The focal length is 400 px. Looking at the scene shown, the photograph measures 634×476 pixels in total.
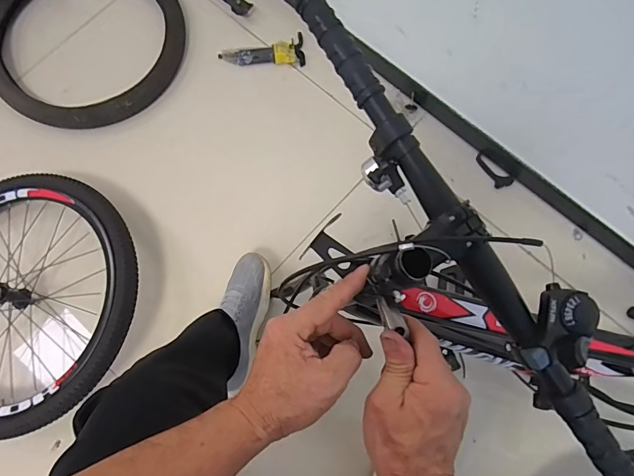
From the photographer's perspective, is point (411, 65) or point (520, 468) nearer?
point (520, 468)

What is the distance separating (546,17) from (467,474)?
82.8 cm

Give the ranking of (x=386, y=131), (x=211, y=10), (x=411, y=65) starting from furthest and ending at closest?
(x=211, y=10), (x=411, y=65), (x=386, y=131)

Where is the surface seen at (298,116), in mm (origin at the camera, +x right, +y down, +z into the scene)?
(-49, -282, 982)

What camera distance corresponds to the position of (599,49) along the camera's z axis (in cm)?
69.1

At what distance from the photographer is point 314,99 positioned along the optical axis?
0.983 m

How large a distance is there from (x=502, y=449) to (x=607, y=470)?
0.544 meters

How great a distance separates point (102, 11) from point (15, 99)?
31.1cm

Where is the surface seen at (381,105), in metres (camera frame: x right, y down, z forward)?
(0.054, -0.113, 0.368)

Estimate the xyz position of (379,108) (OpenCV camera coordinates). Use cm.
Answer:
(5.3, -11.0, 36.8)

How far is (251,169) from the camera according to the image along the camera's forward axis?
0.951 meters

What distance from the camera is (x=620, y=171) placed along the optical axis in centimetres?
78.5

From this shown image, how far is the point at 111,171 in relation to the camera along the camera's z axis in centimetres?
86.2

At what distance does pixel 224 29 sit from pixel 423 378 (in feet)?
3.294

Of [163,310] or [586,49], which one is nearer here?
[586,49]

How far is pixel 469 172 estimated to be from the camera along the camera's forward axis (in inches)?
38.03

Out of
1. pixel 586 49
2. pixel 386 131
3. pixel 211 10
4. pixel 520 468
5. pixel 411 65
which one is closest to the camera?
pixel 386 131

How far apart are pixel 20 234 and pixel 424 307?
2.808 ft

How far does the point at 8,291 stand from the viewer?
0.762 metres

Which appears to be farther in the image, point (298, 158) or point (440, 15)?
point (298, 158)

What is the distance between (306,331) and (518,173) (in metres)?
0.810

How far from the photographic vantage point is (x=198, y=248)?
2.881ft

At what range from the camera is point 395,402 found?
30.0 cm
